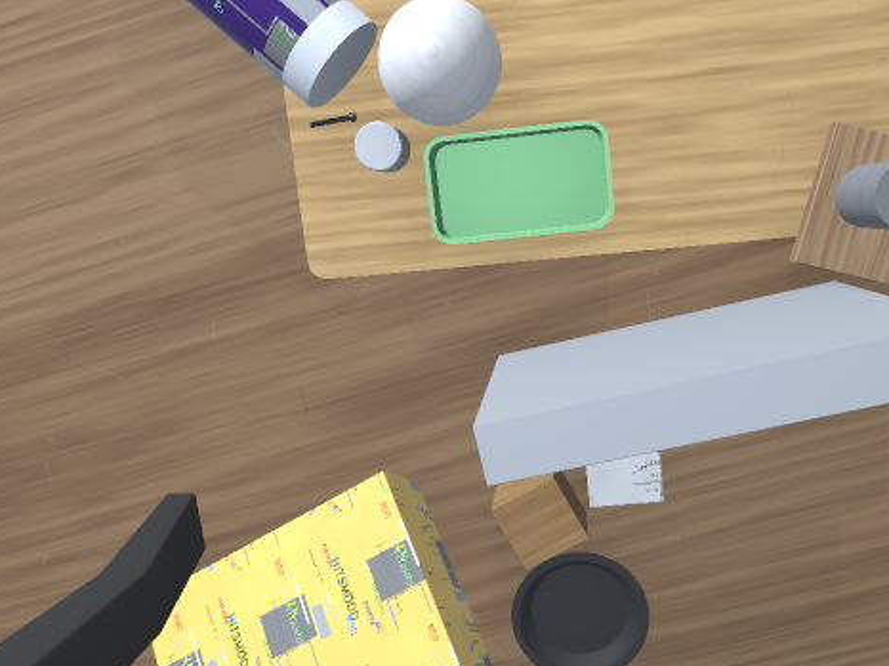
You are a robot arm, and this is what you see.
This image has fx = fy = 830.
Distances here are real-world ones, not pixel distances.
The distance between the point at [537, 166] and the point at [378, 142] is 0.079 m.
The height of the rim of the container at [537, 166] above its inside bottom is 0.023 m.
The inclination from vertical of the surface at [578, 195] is 90 deg.
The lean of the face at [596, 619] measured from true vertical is 90 deg.
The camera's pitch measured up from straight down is 12 deg.
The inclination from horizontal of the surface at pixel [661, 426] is 0 deg.
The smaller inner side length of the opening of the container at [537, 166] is 0.046 m.
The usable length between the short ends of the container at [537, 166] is 0.083 m.
